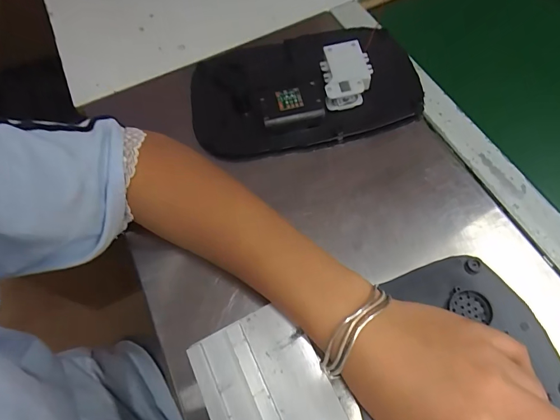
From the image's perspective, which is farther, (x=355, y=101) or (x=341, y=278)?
(x=355, y=101)

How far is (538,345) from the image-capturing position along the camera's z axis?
245 mm

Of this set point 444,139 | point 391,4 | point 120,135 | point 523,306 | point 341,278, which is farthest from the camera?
point 391,4

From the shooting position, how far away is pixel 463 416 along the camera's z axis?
0.556 ft

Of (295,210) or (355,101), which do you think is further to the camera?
(355,101)

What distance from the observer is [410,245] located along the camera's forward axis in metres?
0.293

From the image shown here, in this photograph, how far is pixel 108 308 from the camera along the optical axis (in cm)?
108.7

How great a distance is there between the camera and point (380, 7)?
0.470m

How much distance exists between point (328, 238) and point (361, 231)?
0.029 m

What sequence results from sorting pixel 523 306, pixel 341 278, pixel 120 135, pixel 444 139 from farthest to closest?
pixel 444 139, pixel 120 135, pixel 523 306, pixel 341 278

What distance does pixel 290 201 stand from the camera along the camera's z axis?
1.066ft

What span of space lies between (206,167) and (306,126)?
0.123 metres

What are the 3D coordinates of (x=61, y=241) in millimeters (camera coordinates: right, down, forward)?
(-147, 21, 267)

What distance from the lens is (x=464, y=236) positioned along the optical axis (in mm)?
290

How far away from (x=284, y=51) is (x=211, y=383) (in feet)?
1.077

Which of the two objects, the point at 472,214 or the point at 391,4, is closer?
the point at 472,214

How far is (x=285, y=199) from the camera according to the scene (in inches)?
12.84

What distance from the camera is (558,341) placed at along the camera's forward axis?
0.803 feet

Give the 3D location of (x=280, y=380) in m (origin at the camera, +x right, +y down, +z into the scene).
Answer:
(0.001, 0.111, 0.243)

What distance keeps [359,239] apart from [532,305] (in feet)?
0.450

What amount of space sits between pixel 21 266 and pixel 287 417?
208 mm

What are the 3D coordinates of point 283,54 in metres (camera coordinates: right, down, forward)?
(0.005, -0.169, 0.404)

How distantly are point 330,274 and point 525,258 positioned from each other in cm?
17.0
